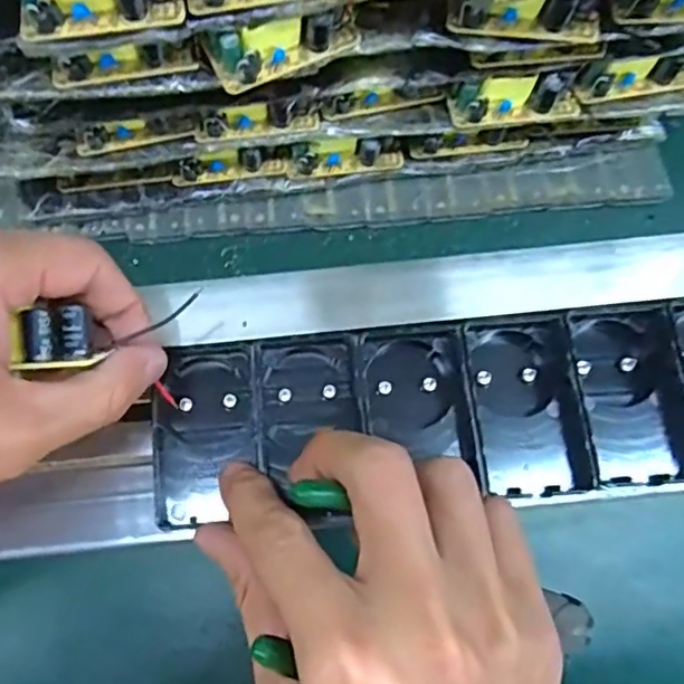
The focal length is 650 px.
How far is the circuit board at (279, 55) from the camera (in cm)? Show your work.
Endpoints: (210, 64), (358, 35)
Real span: about 6.4 cm
Apparent span = sqrt((358 - 210)^2 + (64 - 35)^2) = 151 px
Depth = focal length * real span / apparent span = 650 * 6.4 / 151 = 27.5 cm
